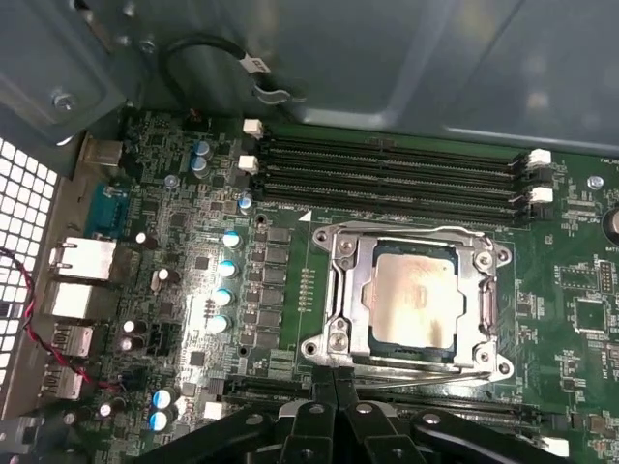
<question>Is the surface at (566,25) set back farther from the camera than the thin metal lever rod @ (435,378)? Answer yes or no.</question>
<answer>no</answer>
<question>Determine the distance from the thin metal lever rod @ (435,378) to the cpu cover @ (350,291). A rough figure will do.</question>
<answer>6 centimetres</answer>
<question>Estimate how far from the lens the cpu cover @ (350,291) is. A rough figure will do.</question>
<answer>19 centimetres</answer>
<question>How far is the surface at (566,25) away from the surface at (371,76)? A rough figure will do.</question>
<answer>7 centimetres</answer>
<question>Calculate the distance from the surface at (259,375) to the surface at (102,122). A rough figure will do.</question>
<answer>15 centimetres</answer>
